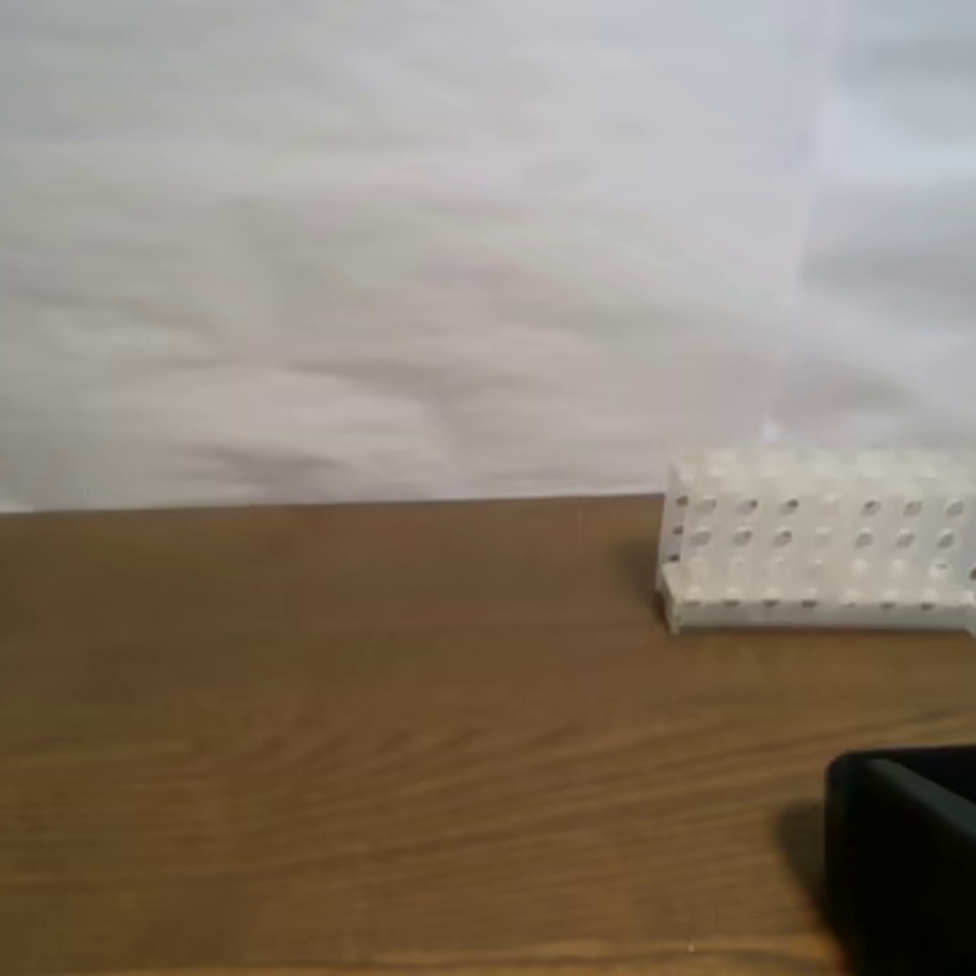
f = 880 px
**If I wanted my jaws lined up with the translucent white rack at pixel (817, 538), how far would I slide sideways? (in millimetres)**
right 204

**What's the approach distance from the fingertips to the translucent white rack? (in millimetres) Leave out the unit.**
360

